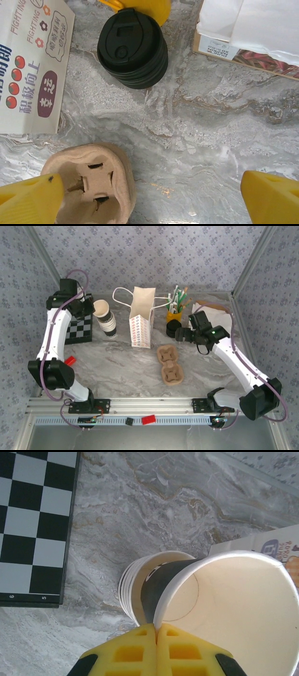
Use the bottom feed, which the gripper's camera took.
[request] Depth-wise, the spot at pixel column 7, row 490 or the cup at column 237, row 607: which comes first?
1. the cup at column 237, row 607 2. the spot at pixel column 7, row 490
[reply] 1
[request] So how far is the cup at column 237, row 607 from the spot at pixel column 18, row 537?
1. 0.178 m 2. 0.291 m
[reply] 2
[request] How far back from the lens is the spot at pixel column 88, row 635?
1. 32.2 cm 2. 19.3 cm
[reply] 1
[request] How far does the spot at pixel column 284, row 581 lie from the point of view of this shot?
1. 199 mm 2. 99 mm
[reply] 2
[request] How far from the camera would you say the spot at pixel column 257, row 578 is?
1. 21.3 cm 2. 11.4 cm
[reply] 2
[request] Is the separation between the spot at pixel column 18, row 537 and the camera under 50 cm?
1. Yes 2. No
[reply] 1
